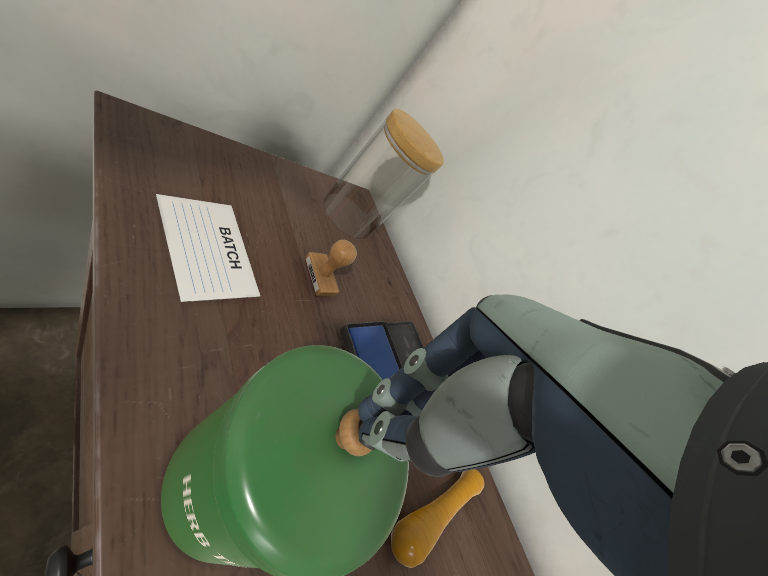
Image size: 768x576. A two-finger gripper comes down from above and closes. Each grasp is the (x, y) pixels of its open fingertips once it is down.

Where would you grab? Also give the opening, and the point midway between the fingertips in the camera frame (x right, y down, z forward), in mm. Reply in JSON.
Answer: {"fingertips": [[326, 238], [345, 285]], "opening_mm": 70, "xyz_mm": [-60, -34, 382]}

